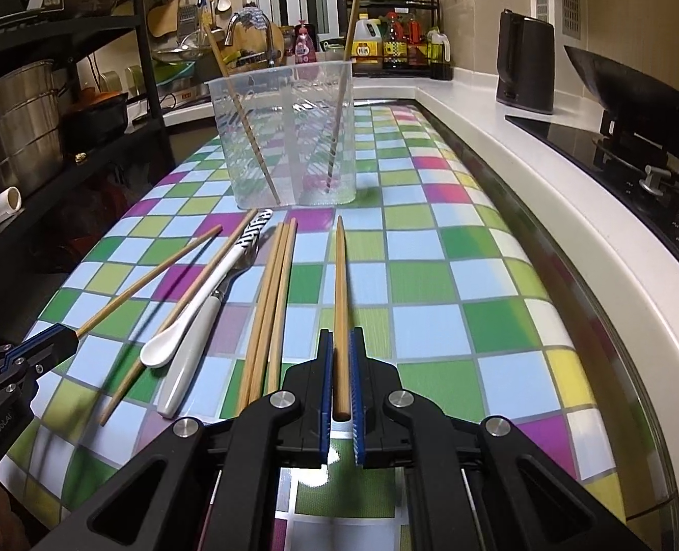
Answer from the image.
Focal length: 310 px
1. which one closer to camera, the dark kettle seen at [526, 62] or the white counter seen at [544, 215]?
The white counter is closer.
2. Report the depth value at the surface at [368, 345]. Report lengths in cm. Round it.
20 centimeters, roughly.
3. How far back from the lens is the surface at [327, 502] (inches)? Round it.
It's roughly 5 inches from the lens.
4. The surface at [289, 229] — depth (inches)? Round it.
Depth: 12 inches.
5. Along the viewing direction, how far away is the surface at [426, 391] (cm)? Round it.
The camera is 17 centimeters from the surface at [426, 391].
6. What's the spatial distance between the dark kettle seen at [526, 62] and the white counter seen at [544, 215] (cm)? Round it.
~54 centimeters
